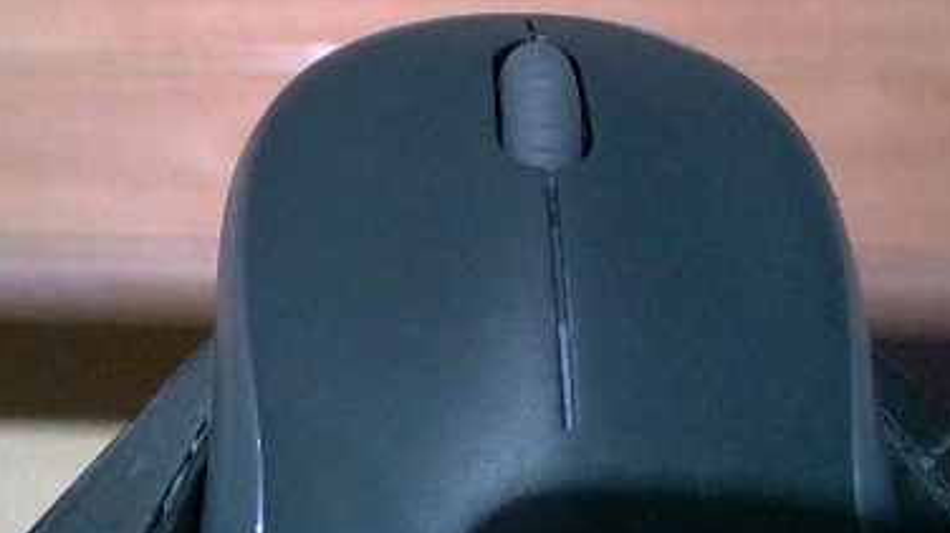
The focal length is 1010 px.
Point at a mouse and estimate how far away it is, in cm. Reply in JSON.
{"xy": [549, 468], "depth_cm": 7.0}
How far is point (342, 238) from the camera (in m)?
0.080
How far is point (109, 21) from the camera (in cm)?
22.2
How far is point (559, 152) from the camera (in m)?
0.084
